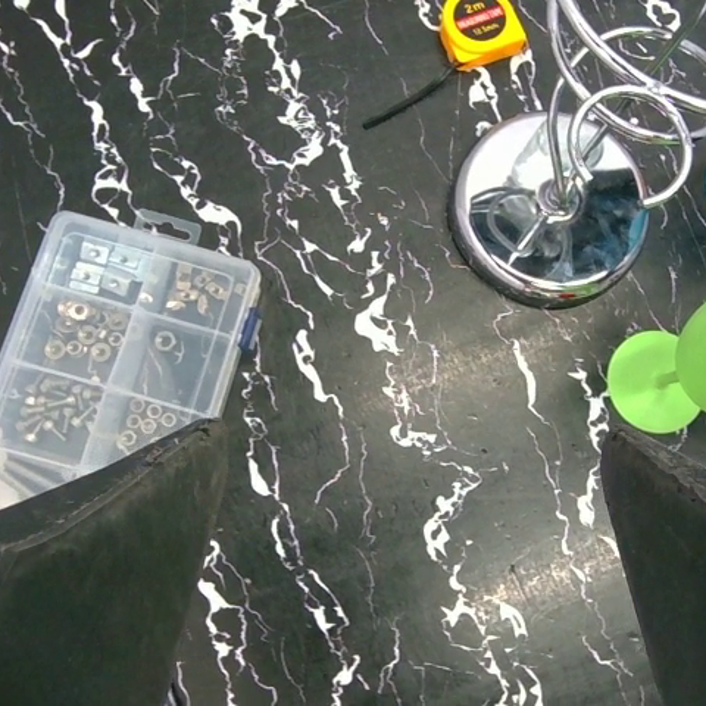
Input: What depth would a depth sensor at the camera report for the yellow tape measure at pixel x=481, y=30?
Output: roughly 47.2 centimetres
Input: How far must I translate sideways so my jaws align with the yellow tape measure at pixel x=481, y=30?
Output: 4.8 centimetres right
